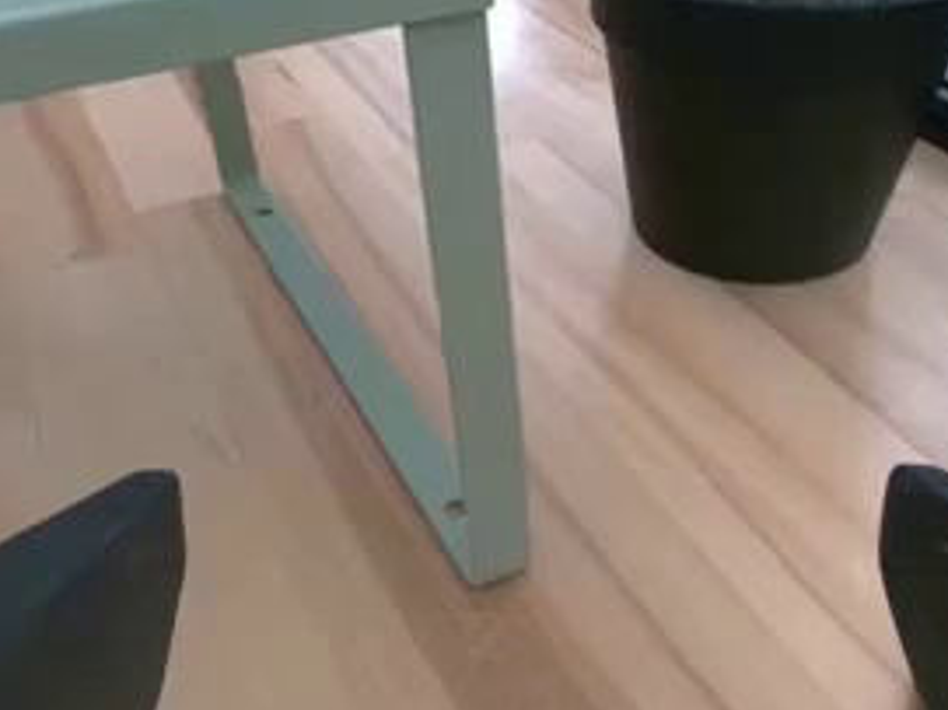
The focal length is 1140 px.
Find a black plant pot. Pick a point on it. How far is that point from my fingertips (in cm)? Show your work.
Where the fingertips would meet: at (542, 516), depth ≈ 10.9 cm
Black plant pot: at (771, 92), depth ≈ 31.2 cm
Ahead = object depth - fingertip depth = 31.2 - 10.9 = 20.3 cm
Right of the fingertips ≈ 8.3 cm
Down from the fingertips ≈ -8.2 cm
Total distance = √(ahead² + right² + down²) = √(20.3² + 8.3² + (-8.2)²) = 23.4 cm
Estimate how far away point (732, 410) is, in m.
0.313
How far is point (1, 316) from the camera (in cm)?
37.3
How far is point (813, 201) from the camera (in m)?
0.340
